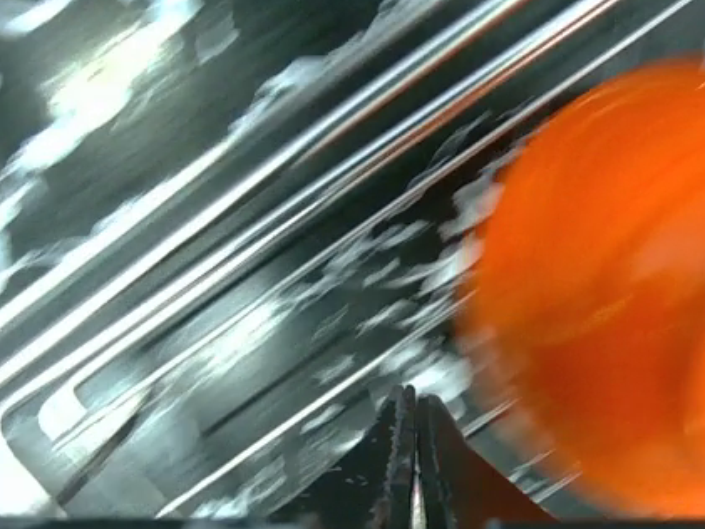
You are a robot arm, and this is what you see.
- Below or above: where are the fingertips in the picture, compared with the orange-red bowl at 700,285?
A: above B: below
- B: below
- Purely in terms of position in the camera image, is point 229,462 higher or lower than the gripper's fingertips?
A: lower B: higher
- A: lower
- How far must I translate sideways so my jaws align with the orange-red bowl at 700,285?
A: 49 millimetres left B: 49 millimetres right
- B: 49 millimetres right
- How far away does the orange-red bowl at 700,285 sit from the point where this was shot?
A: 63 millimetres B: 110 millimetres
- B: 110 millimetres
